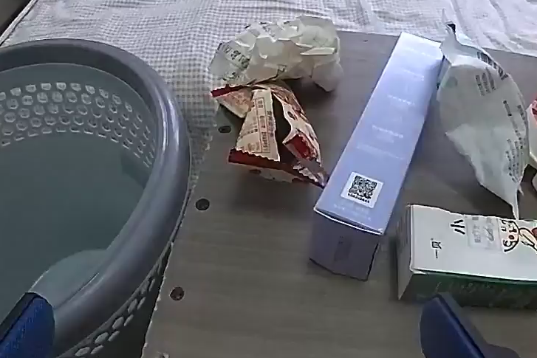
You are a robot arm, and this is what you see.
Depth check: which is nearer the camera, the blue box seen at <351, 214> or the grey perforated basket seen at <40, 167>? The blue box.
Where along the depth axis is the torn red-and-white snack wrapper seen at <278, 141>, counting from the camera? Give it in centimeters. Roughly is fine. 21 centimeters.
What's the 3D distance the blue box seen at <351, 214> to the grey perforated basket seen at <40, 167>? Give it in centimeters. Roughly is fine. 31 centimeters.
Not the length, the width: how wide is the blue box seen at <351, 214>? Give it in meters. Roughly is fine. 0.03 meters.
